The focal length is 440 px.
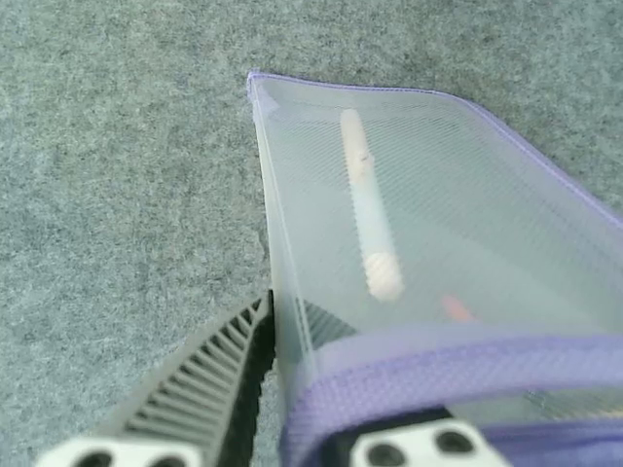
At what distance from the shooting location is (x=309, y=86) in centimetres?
23.3

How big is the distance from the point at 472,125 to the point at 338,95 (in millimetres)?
67

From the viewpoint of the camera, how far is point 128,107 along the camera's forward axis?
0.258 m

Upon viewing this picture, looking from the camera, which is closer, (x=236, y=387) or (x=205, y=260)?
(x=236, y=387)

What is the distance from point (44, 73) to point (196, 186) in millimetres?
110

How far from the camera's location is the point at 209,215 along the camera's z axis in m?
0.258

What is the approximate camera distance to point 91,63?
258 millimetres

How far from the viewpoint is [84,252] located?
0.835 feet

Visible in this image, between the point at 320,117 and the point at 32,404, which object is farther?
the point at 32,404

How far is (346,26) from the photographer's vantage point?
0.872 ft

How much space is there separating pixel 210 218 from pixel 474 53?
0.188 m

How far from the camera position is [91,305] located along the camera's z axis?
9.99 inches

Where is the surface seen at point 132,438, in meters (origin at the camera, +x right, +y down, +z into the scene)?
(-0.025, 0.028, 0.061)

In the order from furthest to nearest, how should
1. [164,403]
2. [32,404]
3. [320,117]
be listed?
[32,404]
[320,117]
[164,403]

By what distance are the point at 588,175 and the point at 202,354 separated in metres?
0.272

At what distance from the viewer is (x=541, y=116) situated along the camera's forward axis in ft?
0.884

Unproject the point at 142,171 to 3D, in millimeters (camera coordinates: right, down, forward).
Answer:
(-97, -36, 257)

